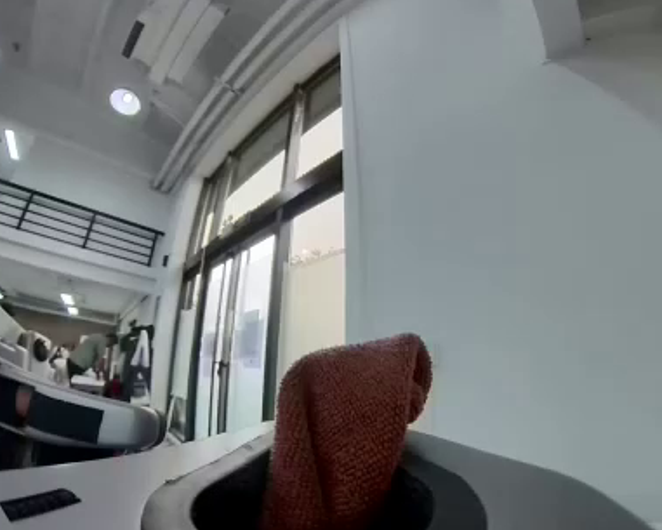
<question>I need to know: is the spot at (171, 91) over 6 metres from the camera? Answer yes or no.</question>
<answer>No.</answer>
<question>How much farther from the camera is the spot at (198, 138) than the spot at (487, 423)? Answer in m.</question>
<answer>3.70 metres.</answer>
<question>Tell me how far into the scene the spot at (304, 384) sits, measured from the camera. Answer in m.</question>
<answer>0.07 metres.</answer>
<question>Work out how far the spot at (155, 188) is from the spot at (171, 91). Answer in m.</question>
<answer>2.04 metres.</answer>
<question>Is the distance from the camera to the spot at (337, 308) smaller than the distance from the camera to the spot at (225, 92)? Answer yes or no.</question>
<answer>Yes.</answer>
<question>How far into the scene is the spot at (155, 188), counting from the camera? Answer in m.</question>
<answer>4.91 metres.</answer>
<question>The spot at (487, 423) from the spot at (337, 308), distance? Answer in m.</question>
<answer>1.15 metres.</answer>
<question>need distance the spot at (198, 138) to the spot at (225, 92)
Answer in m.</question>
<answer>1.06 metres.</answer>
